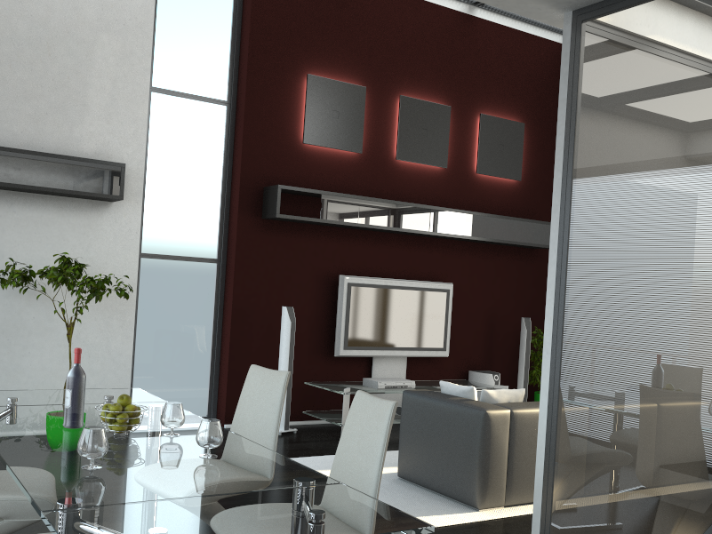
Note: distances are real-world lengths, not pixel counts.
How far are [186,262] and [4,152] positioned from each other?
6.23 feet

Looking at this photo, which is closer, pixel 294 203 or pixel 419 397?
pixel 419 397

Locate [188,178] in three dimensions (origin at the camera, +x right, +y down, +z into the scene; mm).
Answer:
(-1549, -822, 7345)

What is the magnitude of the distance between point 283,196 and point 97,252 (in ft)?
6.03

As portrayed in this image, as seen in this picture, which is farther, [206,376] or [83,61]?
[206,376]

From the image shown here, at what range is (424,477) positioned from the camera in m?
5.42

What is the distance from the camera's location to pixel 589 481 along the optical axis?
3.32 m

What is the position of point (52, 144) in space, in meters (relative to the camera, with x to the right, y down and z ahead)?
(-2.48, -1.00, 6.50)

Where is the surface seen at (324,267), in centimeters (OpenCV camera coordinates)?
(-31, 0, 788)

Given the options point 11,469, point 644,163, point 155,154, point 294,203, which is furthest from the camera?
point 294,203

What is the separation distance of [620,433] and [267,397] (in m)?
1.62

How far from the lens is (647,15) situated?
3.25m

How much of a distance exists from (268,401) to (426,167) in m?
5.21

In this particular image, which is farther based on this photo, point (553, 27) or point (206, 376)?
point (553, 27)

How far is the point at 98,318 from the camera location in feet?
22.0

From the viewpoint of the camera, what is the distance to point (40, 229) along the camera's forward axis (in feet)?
21.2

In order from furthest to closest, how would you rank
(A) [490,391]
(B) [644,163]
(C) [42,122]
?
1. (C) [42,122]
2. (A) [490,391]
3. (B) [644,163]

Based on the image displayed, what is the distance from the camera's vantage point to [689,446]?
294 cm

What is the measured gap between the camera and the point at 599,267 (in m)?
3.37

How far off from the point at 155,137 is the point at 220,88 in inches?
32.2

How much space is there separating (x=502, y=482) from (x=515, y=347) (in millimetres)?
4346

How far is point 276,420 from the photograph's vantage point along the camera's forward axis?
3698 mm

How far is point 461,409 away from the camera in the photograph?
5.16 meters
